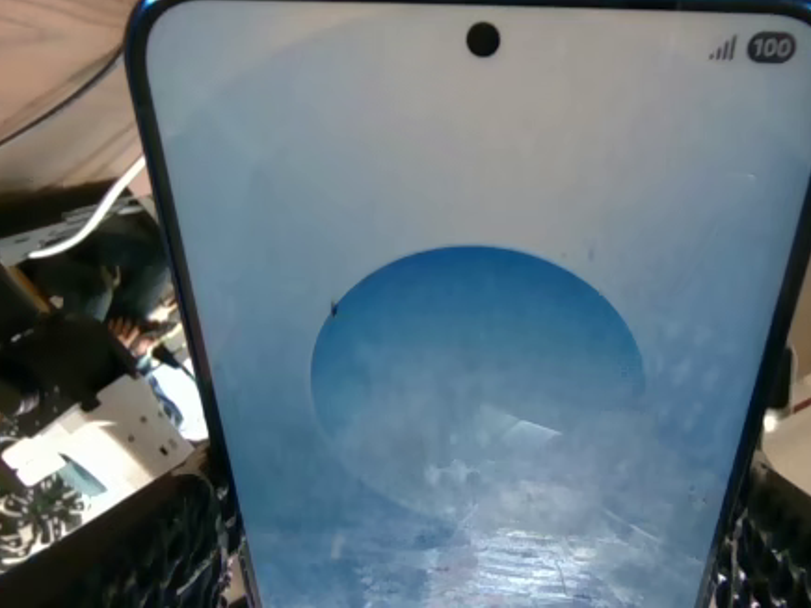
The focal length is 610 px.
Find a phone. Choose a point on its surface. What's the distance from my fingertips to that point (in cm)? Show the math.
Where the fingertips would meet: at (478, 488), depth ~ 9.5 cm
Phone: at (490, 177), depth ~ 6.9 cm
Forward = object depth - fingertip depth = 6.9 - 9.5 = -2.6 cm
Right of the fingertips ~ 0.2 cm
Down from the fingertips ~ -4.5 cm
Straight-line distance = sqrt(forward**2 + right**2 + down**2) = sqrt((-2.6)**2 + 0.2**2 + (-4.5)**2) = 5.2 cm
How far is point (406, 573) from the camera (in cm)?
9.5
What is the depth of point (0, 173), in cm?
41.7
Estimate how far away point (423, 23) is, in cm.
6.3
